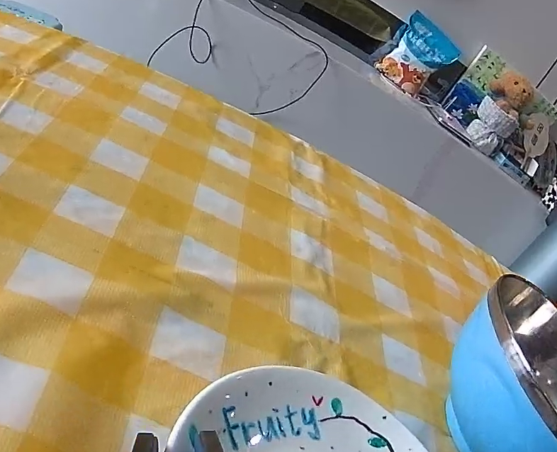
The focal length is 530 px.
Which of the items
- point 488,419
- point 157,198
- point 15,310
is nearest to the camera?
point 15,310

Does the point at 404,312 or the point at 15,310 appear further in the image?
the point at 404,312

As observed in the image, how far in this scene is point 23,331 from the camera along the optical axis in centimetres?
16.0

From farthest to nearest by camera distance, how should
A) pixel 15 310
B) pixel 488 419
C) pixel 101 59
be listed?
pixel 101 59 → pixel 488 419 → pixel 15 310

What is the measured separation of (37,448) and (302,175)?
280 mm

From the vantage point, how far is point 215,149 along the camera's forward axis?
1.104ft

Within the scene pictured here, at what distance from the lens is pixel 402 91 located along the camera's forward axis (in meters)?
1.496

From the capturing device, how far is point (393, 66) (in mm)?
1521

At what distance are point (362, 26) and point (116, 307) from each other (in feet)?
5.042

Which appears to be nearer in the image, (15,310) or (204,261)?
(15,310)

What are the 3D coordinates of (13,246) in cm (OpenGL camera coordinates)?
(-10.1, -0.6, -18.6)

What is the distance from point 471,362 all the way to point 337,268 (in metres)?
0.102

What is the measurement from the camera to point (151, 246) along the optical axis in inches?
9.05

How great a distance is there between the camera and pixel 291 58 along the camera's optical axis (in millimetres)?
1329

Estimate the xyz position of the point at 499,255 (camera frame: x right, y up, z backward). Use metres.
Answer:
(0.743, -0.071, -1.666)

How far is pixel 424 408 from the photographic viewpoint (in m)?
0.251

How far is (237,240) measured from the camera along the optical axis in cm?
27.1

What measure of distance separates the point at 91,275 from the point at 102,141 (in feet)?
0.345

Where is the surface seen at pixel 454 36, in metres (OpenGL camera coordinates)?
(0.561, 0.600, -1.516)

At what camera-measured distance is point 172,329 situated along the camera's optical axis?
19.9cm

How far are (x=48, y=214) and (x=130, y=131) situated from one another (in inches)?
4.08

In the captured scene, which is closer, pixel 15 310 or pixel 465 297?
pixel 15 310

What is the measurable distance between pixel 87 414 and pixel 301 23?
4.716ft
